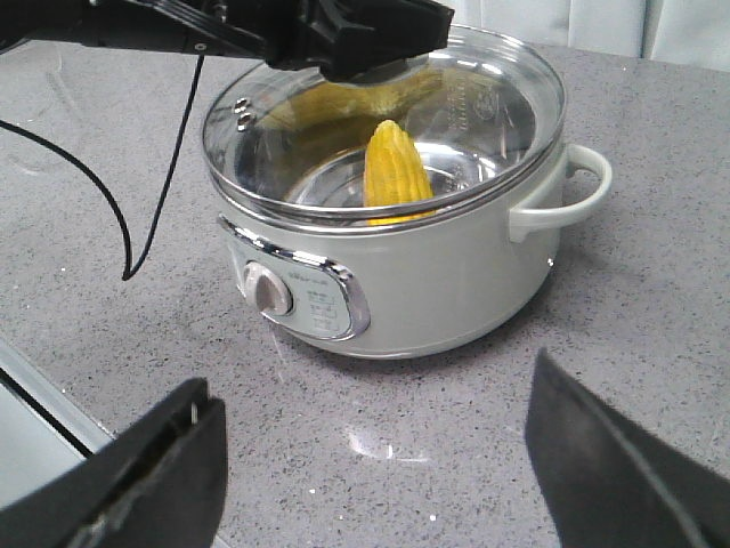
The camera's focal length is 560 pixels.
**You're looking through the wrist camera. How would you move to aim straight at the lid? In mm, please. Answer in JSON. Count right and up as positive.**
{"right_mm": -45, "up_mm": 17}

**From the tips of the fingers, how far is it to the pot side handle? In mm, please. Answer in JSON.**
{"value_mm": 219}

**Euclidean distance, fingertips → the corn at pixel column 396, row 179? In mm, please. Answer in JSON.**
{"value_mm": 293}

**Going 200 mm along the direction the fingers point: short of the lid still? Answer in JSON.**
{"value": true}

